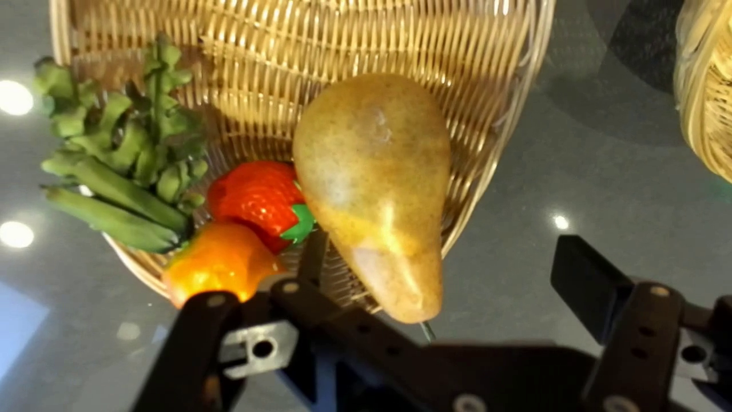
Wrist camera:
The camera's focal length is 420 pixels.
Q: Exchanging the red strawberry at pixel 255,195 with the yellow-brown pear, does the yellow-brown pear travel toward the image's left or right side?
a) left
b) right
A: a
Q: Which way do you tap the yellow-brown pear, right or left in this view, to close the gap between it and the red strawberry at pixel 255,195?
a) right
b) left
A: b
